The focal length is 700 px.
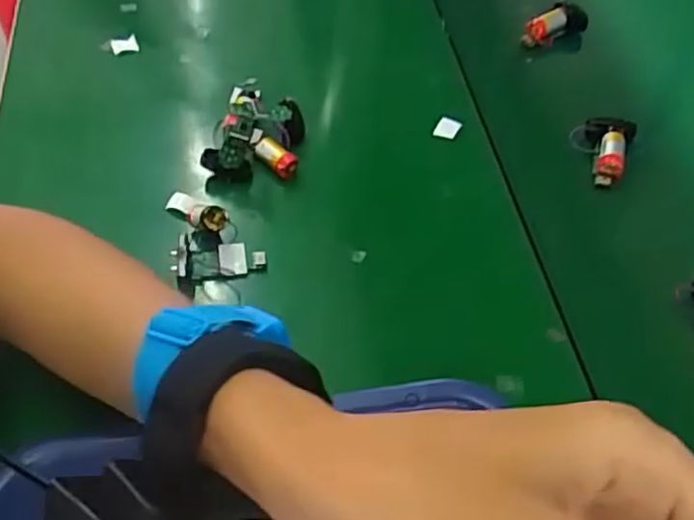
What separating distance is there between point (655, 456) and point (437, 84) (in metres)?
0.399

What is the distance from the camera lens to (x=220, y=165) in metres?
0.453

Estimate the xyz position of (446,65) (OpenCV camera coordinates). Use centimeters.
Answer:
(7.6, -14.9, 53.6)

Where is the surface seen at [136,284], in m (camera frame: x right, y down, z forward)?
(-0.086, 0.010, 0.283)

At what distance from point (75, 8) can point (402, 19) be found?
0.891 ft

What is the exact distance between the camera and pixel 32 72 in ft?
1.744

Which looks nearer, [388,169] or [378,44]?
[388,169]

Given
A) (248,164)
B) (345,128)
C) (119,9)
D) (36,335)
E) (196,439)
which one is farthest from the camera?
(119,9)

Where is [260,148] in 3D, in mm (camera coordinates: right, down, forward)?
(-57, -73, 457)

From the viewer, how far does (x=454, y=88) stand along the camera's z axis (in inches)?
20.34

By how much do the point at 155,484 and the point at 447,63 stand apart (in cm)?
41.4

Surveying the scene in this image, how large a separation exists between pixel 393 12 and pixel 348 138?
0.464 feet

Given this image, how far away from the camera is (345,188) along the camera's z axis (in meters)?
0.483

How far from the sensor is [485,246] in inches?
18.15

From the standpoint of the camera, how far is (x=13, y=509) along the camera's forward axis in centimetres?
30.8

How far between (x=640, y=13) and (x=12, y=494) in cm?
80.4

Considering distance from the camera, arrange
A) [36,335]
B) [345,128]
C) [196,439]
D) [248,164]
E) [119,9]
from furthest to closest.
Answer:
[119,9], [345,128], [248,164], [36,335], [196,439]

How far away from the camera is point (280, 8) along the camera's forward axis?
1.910 feet

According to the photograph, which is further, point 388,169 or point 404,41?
point 404,41

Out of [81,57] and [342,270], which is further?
[81,57]

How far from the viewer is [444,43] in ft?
1.826

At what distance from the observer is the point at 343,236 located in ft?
1.558

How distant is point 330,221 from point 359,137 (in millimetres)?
74
